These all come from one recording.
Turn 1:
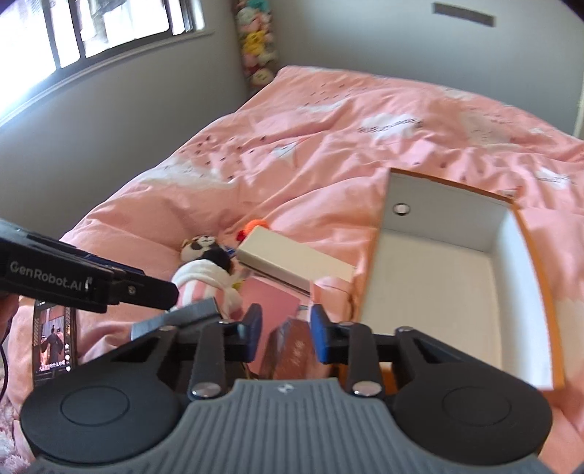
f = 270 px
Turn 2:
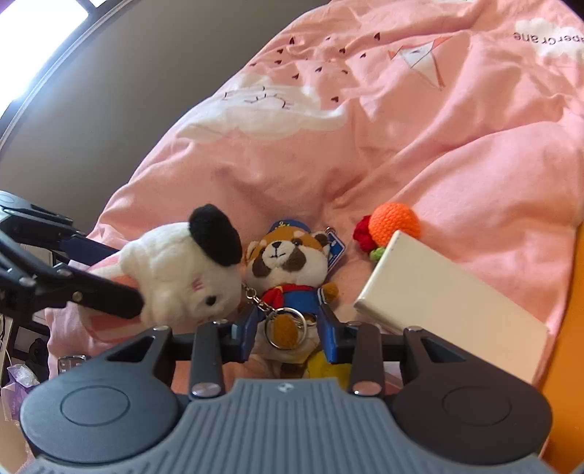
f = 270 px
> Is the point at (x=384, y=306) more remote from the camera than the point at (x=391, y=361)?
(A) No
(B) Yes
(B) Yes
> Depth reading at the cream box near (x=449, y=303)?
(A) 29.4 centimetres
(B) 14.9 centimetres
(B) 14.9 centimetres
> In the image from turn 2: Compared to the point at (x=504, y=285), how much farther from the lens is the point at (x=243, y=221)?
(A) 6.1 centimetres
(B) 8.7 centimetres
(B) 8.7 centimetres
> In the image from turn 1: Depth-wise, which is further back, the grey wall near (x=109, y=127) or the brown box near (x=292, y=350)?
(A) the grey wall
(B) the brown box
(A) the grey wall
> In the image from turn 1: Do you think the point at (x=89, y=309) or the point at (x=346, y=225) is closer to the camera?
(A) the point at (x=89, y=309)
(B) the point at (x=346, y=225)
(A) the point at (x=89, y=309)
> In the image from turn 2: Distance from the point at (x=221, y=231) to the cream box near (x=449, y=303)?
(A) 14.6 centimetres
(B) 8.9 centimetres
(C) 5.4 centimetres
(A) 14.6 centimetres
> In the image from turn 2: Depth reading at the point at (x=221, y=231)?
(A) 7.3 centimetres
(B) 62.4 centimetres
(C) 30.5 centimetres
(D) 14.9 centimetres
(D) 14.9 centimetres
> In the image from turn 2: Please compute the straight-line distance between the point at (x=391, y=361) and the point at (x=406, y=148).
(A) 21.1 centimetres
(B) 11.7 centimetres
(A) 21.1 centimetres
